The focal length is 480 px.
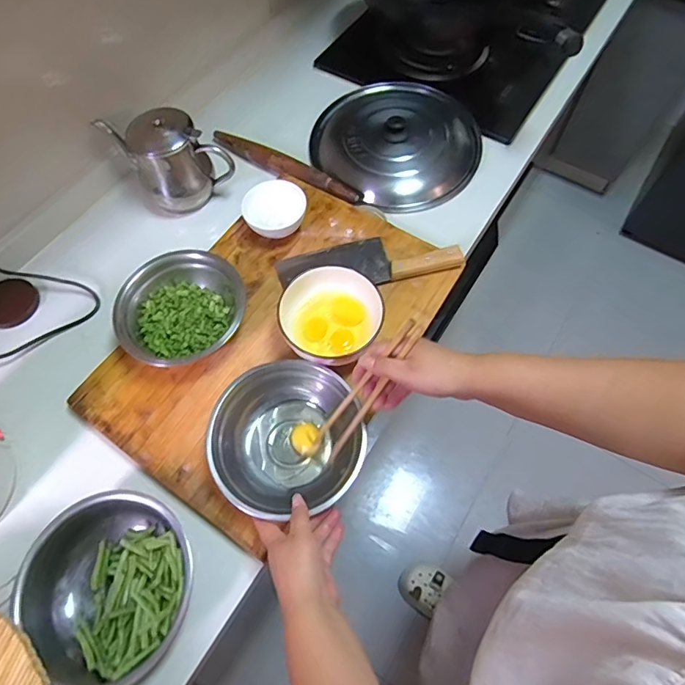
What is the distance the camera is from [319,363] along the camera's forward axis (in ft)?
2.011

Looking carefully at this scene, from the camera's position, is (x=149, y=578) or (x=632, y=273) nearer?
(x=149, y=578)

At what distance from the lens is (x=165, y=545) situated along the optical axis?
1.863 ft

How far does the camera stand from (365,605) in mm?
1294

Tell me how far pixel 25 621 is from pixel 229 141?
0.757 metres

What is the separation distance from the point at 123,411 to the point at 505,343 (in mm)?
1740

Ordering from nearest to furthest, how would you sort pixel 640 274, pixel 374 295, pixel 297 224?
pixel 374 295
pixel 297 224
pixel 640 274

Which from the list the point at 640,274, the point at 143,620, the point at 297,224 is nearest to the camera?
the point at 143,620

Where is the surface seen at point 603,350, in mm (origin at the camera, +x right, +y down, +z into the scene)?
(1058, 25, 1996)

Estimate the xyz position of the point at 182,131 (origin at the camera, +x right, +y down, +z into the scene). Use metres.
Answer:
(-0.243, -0.321, 0.707)

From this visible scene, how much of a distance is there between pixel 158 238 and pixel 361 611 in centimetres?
104.5

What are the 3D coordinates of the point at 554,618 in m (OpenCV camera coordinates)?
(0.129, 0.168, 0.311)

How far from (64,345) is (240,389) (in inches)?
12.49

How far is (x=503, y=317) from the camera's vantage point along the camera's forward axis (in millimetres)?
2015

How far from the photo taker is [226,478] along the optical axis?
560 millimetres

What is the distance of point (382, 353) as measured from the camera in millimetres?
502

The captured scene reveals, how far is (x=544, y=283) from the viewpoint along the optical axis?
6.276 feet

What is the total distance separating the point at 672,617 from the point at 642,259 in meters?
1.801

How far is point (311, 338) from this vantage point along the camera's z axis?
673mm

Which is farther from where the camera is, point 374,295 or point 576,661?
point 374,295

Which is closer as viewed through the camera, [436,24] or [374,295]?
[374,295]

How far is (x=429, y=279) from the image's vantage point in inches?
28.47

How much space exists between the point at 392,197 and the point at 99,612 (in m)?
0.745
